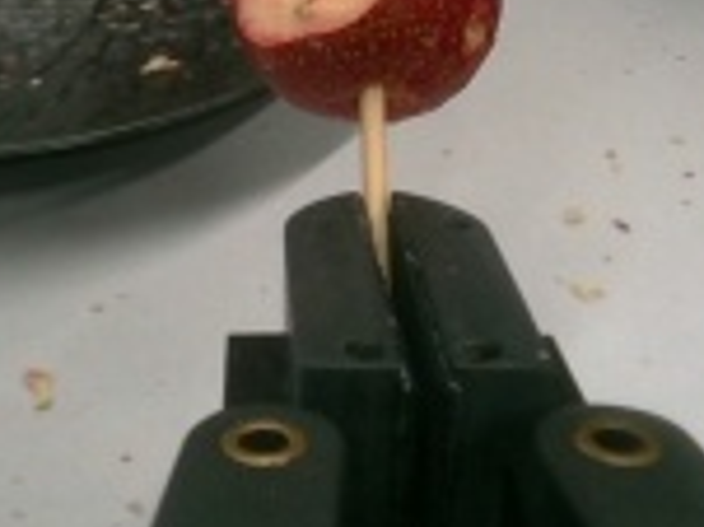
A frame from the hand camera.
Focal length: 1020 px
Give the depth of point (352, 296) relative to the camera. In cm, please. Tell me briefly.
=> About 9 cm.
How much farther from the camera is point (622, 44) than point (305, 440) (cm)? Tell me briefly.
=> Close to 18 cm.
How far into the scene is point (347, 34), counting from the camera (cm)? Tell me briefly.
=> 9 cm, roughly.
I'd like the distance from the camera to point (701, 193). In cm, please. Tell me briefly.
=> It's 22 cm away.
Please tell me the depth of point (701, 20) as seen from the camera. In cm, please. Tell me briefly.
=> 26 cm or so.
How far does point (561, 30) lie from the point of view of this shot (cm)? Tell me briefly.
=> The camera is 25 cm from point (561, 30).
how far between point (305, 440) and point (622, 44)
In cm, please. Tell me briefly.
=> About 20 cm.
